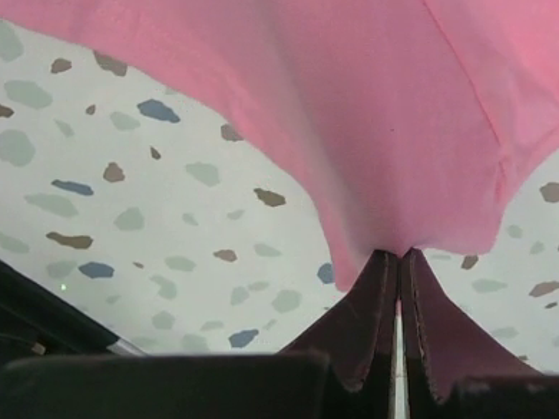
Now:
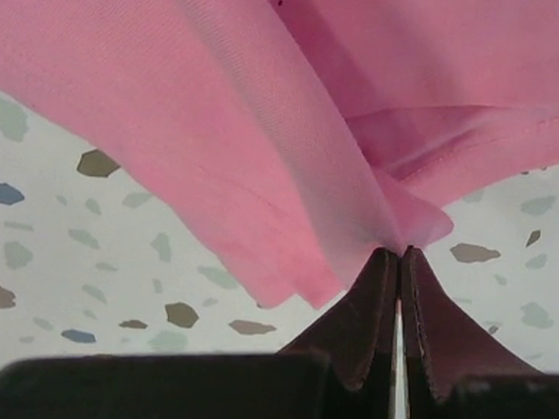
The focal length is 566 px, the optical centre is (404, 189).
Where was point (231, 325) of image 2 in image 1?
[543, 189]
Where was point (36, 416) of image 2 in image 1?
on the gripper
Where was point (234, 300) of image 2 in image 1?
out of view
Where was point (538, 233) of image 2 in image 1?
out of view
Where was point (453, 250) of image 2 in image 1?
out of view
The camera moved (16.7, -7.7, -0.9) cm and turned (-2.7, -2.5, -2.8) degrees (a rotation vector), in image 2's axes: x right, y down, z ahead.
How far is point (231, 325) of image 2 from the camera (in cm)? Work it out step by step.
Match in image 1: (543, 189)
Lens distortion: small
Corrected for the turn = (543, 189) rotated by (2.7, 2.5, 2.8) degrees = (570, 170)
Shift in x = 570 - 231 = 339 px
Pixels from centre = 570 - 404 = 166 px
Depth = (focal length * move right - pixels from centre * move ahead) / shift = (566 * 16.7 - 166 * (-0.9)) / 339 = (9452.2 - (-149.4)) / 339 = 9601.6 / 339 = 28.3 cm
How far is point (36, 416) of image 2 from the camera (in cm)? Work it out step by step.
Match in image 1: it moves with the camera, so can't triangulate
Depth ≈ 3.2 cm
